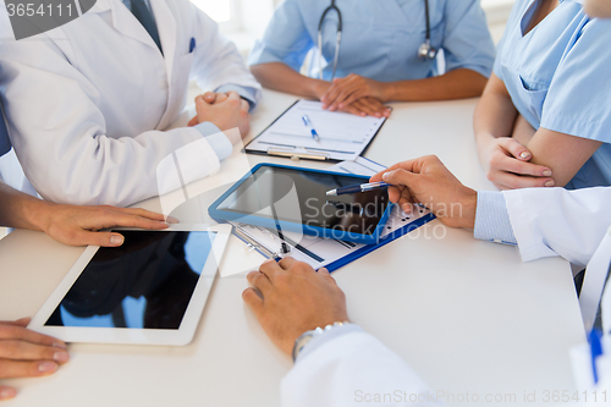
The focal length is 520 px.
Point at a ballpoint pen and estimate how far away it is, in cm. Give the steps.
Position in the image: (357, 188)
Opposite edges: (326, 193), (389, 183)
Span in the image = √((389 - 326)² + (193 - 183)²) = 64 px
Physical span ≈ 8.7 cm
Distance from the camera = focal length × physical span / span in the image = 520 × 8.7 / 64 = 70.7 cm
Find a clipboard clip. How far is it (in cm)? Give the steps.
Position in the image: (298, 154)
Opposite edges: (268, 150), (329, 157)
Span in the image = √((329 - 268)² + (157 - 150)²) = 61 px
Physical span ≈ 10.2 cm
Distance from the camera = focal length × physical span / span in the image = 520 × 10.2 / 61 = 87.0 cm
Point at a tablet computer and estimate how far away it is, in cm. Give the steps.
Position in the image: (138, 289)
Opposite edges: (31, 328), (224, 249)
Span in the image = √((224 - 31)² + (328 - 249)²) = 209 px
Physical span ≈ 24.3 cm
Distance from the camera = focal length × physical span / span in the image = 520 × 24.3 / 209 = 60.5 cm
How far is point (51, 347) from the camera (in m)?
0.544
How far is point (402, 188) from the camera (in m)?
0.734
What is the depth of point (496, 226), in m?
0.669
